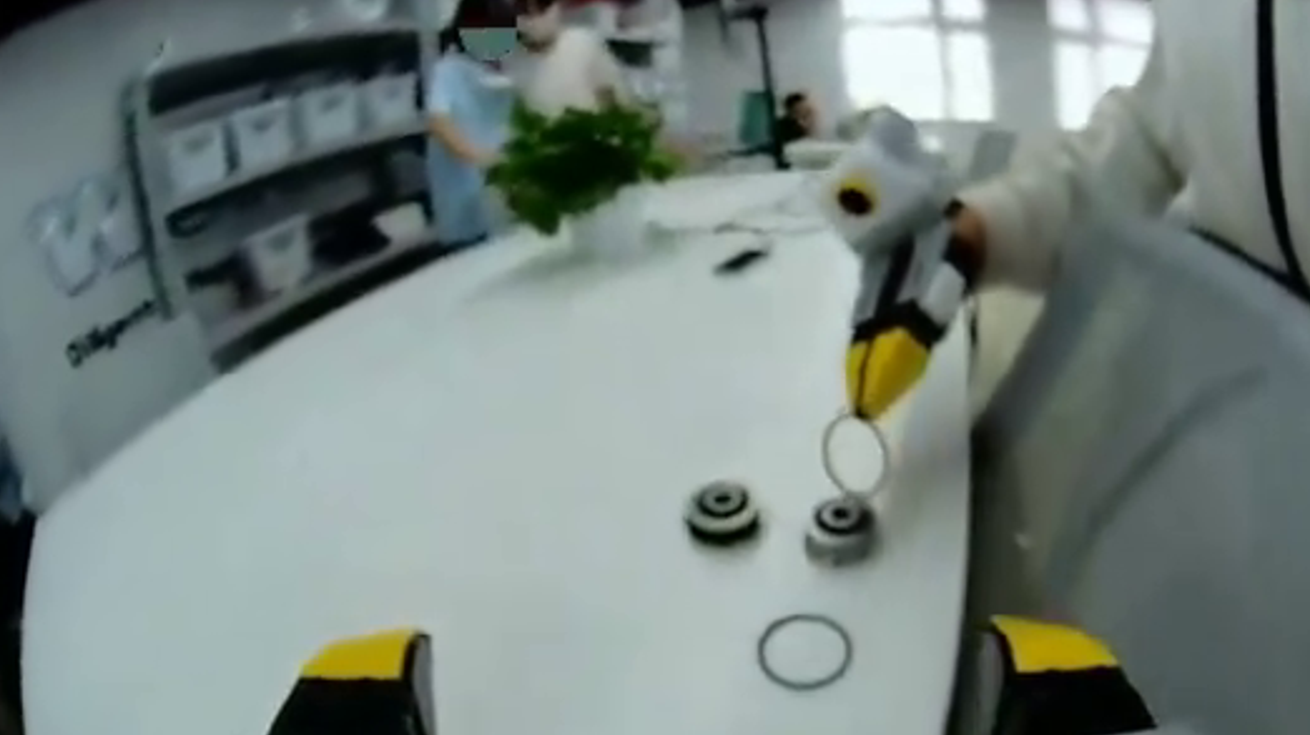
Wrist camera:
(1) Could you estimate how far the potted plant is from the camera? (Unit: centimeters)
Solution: 81.7
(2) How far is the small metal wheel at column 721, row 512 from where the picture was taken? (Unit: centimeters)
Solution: 29.3
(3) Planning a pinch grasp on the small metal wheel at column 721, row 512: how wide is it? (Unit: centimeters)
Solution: 4.1
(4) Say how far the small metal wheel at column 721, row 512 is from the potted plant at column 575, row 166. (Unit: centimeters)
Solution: 71.5
